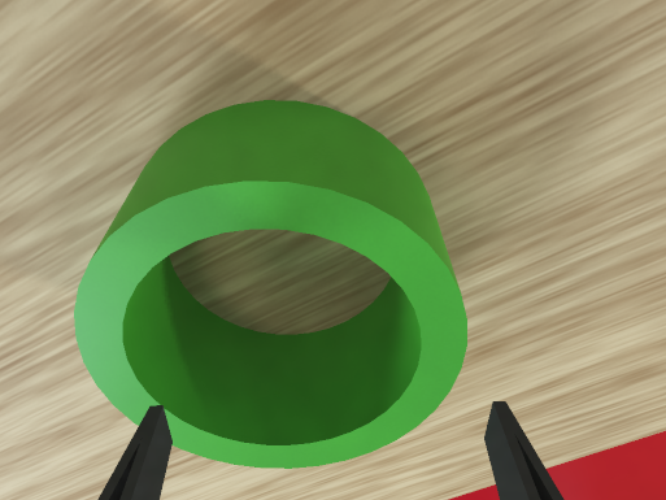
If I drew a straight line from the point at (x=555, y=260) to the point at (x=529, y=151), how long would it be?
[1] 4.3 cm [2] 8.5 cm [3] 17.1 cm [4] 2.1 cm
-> [1]
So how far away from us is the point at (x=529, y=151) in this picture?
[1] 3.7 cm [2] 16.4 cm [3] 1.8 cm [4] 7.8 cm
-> [2]
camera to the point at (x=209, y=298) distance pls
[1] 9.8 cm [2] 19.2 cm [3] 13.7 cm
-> [2]
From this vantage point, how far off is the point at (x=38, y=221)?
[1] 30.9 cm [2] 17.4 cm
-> [2]
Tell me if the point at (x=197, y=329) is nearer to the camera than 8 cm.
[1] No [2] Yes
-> [1]
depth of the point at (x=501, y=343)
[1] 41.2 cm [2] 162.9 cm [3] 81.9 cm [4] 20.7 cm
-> [4]
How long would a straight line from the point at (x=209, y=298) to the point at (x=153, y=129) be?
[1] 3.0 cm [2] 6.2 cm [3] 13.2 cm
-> [2]
